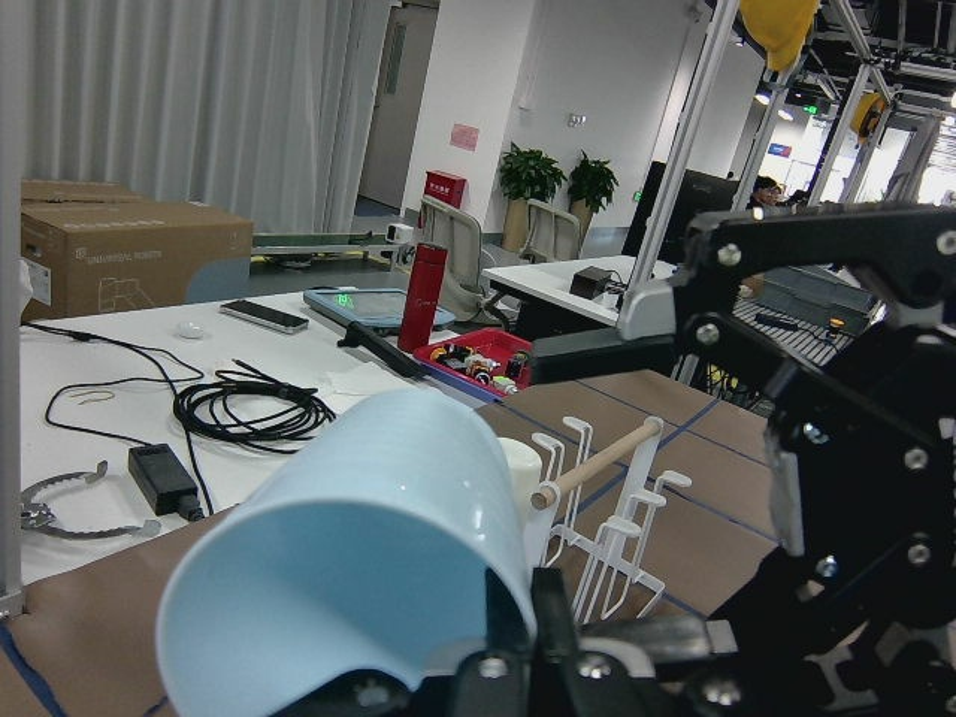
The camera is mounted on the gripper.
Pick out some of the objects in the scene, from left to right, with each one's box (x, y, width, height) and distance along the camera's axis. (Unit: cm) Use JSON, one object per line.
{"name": "black power adapter", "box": [128, 444, 77, 77], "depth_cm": 78.2}
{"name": "black coiled cable", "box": [173, 360, 163, 94], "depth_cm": 98.8}
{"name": "black smartphone", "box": [220, 300, 89, 35], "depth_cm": 137.0}
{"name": "red cylindrical box", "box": [397, 243, 50, 110], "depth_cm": 135.1}

